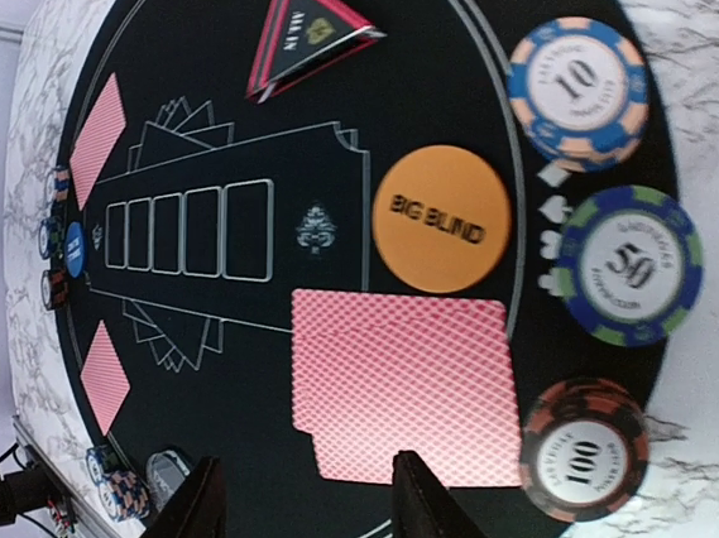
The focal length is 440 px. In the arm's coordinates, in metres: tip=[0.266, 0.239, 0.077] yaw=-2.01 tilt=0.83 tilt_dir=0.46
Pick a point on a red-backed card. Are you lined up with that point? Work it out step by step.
Red-backed card: at (397, 373)
Going straight down, the gripper lands at: (428, 403)
Error right in the image ≈ -0.012 m
Error up in the image ≈ 0.010 m
Image right, in the arm's axes = (cos(yaw), sin(yaw)) = (cos(-2.01), sin(-2.01)) = (-0.425, -0.905)
Image up, in the arm's axes = (-sin(yaw), cos(yaw)) = (0.905, -0.425)
Move = error right · image right + error up · image up = -0.012 · (-0.425, -0.905) + 0.010 · (0.905, -0.425) = (0.014, 0.007) m
New position = tip + move = (0.266, 0.239) + (0.014, 0.007) = (0.280, 0.246) m
Distance to move = √(0.014² + 0.007²) = 0.016 m
Lined up (within 0.02 m)? 0.016 < 0.02, so yes
